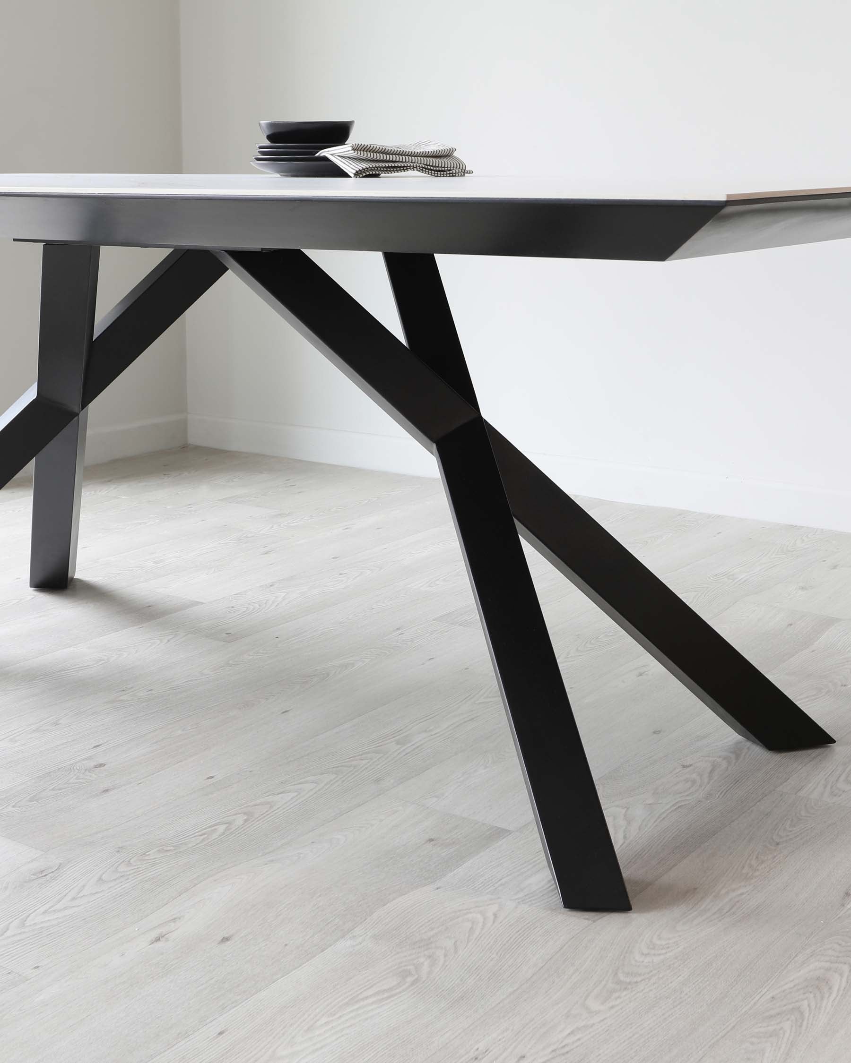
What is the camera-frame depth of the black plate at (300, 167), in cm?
166.0
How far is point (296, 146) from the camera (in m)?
1.703
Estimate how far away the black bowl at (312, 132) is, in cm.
170.8
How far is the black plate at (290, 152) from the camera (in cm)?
171.3
